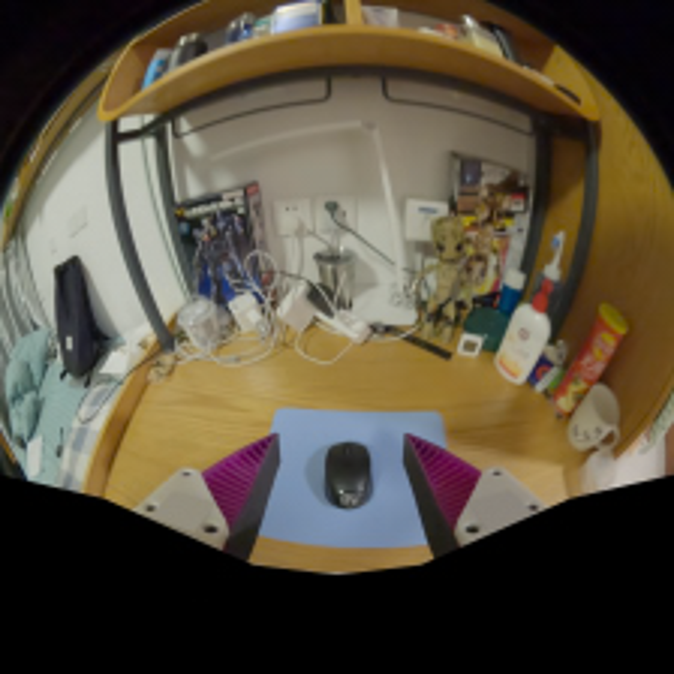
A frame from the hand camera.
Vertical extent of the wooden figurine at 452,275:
22.2 cm
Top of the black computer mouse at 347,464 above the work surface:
4.1 cm
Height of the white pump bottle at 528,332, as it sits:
16.0 cm
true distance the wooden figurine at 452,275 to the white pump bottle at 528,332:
19.7 cm
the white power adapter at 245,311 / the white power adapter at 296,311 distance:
12.1 cm
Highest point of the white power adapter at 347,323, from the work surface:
4.5 cm
